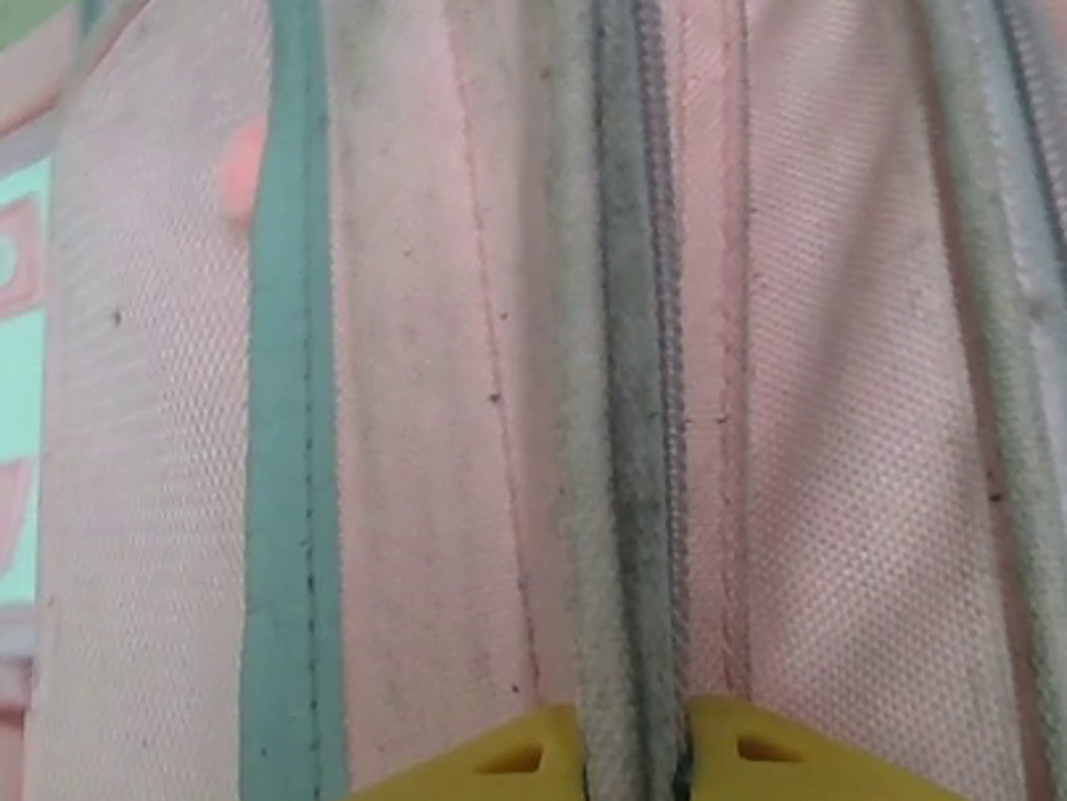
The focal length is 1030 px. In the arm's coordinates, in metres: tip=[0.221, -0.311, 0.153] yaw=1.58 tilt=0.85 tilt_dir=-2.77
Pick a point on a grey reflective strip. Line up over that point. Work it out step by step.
Grey reflective strip: pixel (291, 651)
Where the gripper would land: (681, 747)
Gap right in the picture ≈ -0.052 m
Gap up in the picture ≈ 0.010 m
Picture right, in the arm's axes = (cos(yaw), sin(yaw)) = (cos(1.58), sin(1.58)) = (-0.009, 1.000)
Picture up, in the arm's axes = (-sin(yaw), cos(yaw)) = (-1.000, -0.009)
Move = gap right · picture right + gap up · picture up = -0.052 · (-0.009, 1.000) + 0.010 · (-1.000, -0.009) = (-0.010, -0.052) m
New position = tip + move = (0.221, -0.311) + (-0.010, -0.052) = (0.211, -0.363) m
Length of the move = √((-0.010)² + (-0.052)²) = 0.053 m
Lined up already (within 0.02 m)? 0.053 ≥ 0.02, so no
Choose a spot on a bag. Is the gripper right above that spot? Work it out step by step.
Bag: pixel (806, 236)
Where the gripper would land: (681, 747)
Gap right in the picture ≈ 0.016 m
Gap up in the picture ≈ 0.054 m
Picture right, in the arm's axes = (cos(yaw), sin(yaw)) = (cos(1.58), sin(1.58)) = (-0.009, 1.000)
Picture up, in the arm's axes = (-sin(yaw), cos(yaw)) = (-1.000, -0.009)
Move = gap right · picture right + gap up · picture up = 0.016 · (-0.009, 1.000) + 0.054 · (-1.000, -0.009) = (-0.054, 0.016) m
New position = tip + move = (0.221, -0.311) + (-0.054, 0.016) = (0.167, -0.295) m
Length of the move = √((-0.054)² + 0.016²) = 0.056 m
Lined up (within 0.02 m)? 0.056 ≥ 0.02, so no
